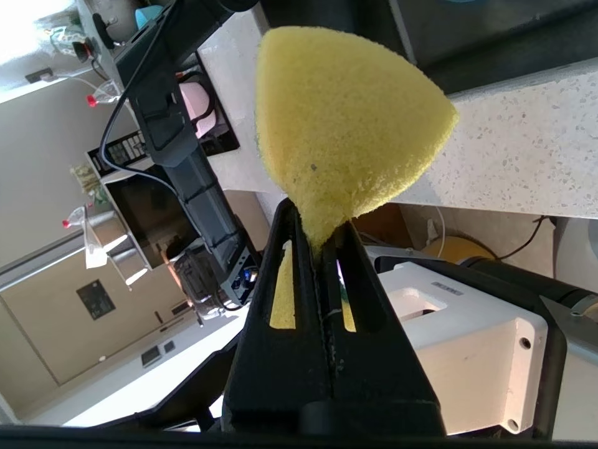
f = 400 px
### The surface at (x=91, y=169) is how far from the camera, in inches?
It's about 62.9 in away.

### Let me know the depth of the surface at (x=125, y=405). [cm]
353.5 cm.

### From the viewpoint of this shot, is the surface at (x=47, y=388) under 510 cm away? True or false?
true

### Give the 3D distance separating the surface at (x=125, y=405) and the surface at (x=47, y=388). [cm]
My estimate is 102.8 cm.

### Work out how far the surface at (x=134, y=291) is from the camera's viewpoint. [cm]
Close to 398.5 cm.

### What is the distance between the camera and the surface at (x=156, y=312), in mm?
4171 mm from the camera.

